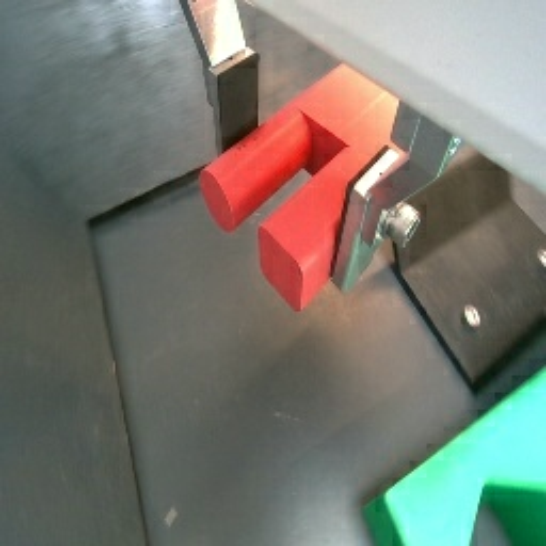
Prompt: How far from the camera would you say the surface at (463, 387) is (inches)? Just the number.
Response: 8.6

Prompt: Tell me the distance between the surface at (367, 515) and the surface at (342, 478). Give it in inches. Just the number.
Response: 0.8

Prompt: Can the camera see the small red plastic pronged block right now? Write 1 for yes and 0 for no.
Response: 1

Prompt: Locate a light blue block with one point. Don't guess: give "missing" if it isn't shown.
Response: missing

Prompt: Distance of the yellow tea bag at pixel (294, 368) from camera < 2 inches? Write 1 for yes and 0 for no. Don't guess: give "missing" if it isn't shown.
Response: missing

